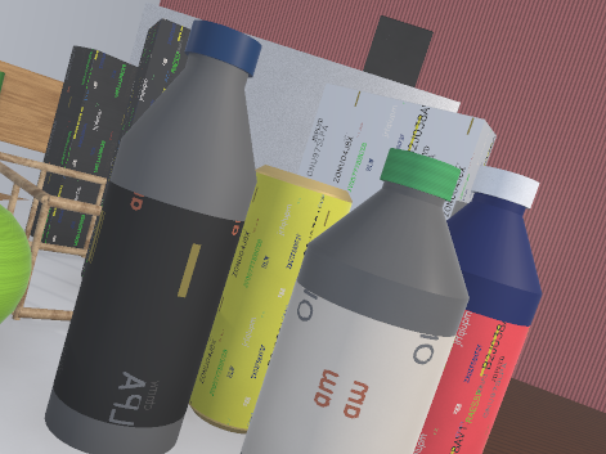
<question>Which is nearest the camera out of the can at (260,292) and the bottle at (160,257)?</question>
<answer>The bottle</answer>
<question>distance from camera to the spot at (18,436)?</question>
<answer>23.2 cm</answer>
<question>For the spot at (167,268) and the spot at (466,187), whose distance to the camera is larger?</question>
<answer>The spot at (466,187)</answer>
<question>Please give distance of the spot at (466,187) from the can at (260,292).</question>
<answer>29.1 cm</answer>
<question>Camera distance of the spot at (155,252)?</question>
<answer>22.9 cm</answer>
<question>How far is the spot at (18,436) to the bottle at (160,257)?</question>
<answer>9.3 cm</answer>
